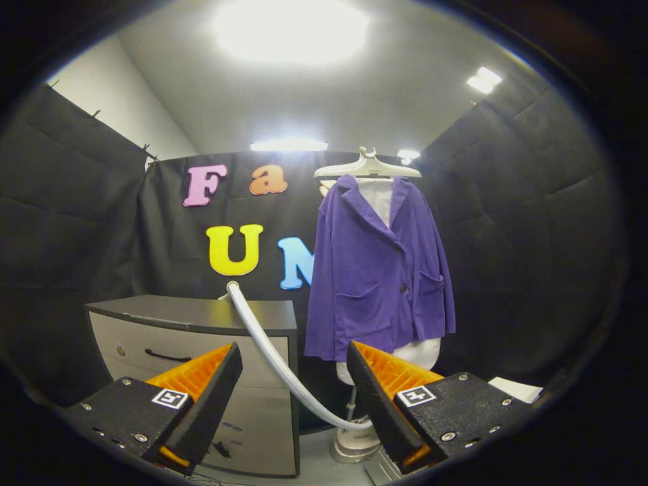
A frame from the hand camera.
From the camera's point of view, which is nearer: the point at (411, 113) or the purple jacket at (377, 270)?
The purple jacket at (377, 270)

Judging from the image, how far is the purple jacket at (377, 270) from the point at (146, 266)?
44.5 inches

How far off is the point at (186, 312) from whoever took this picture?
16.3 inches

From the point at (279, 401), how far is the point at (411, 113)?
121.1 inches

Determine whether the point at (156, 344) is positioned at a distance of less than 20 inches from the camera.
Yes

